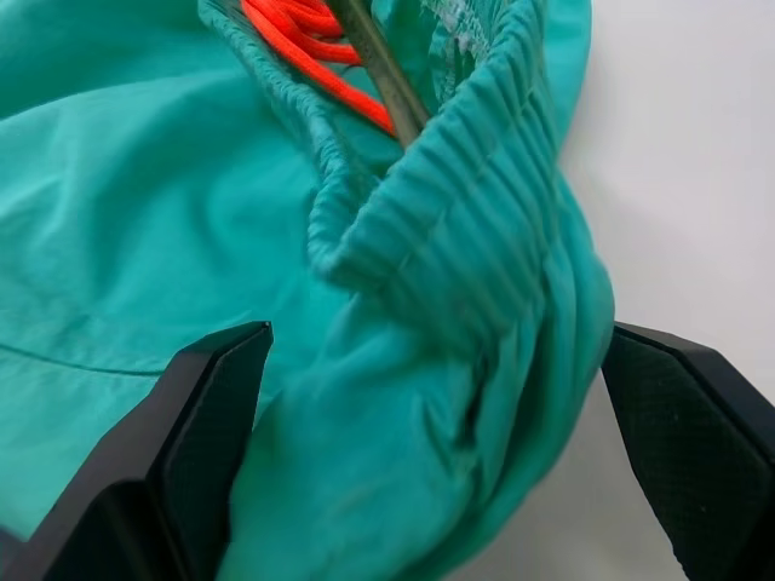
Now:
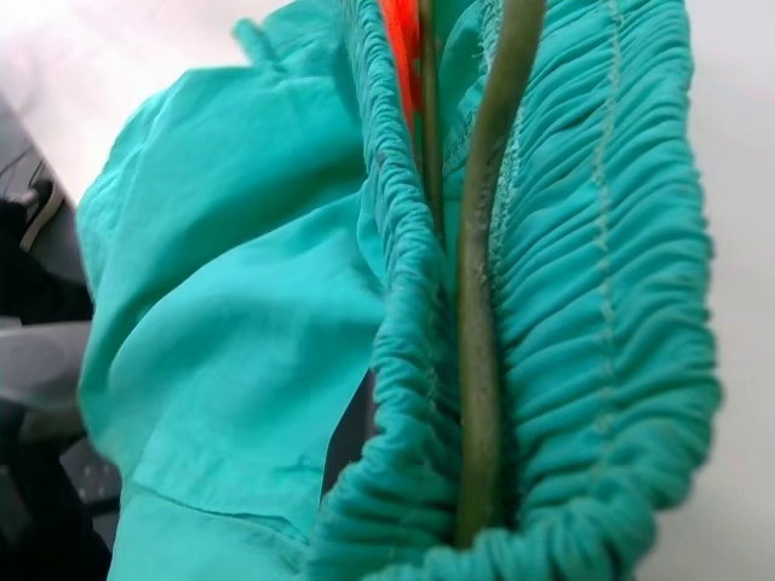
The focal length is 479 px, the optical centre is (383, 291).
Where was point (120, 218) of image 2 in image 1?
out of view
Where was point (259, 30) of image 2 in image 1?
out of view
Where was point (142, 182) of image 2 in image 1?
out of view
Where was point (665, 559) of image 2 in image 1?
out of view
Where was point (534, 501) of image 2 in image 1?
on the gripper
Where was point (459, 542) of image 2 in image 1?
on the gripper
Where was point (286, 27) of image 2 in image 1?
out of view
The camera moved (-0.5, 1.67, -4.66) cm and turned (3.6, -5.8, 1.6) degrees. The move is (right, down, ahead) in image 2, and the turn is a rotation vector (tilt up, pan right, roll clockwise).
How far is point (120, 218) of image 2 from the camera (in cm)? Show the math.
In image 1: out of view, so can't triangulate
Depth ≈ 15.5 cm
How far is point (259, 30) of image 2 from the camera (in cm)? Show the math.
In image 1: out of view, so can't triangulate
Depth ≈ 18.5 cm
